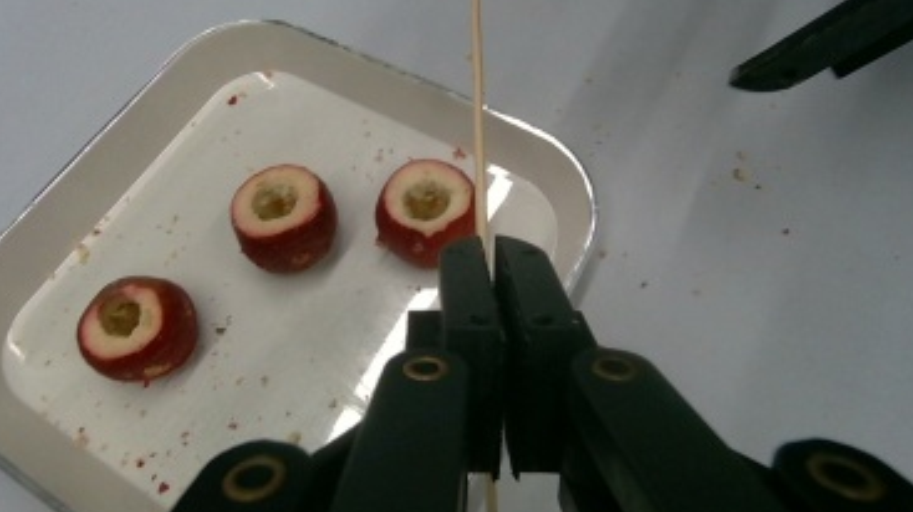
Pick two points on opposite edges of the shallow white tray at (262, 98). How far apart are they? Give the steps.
Physical size ~ 15.2 cm
Edges: (27, 485), (417, 77)
Size in pixels = sqrt((417 - 27)**2 + (485 - 77)**2) = 564 px
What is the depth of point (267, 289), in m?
0.163
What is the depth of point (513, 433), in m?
0.079
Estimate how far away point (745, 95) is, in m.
0.189
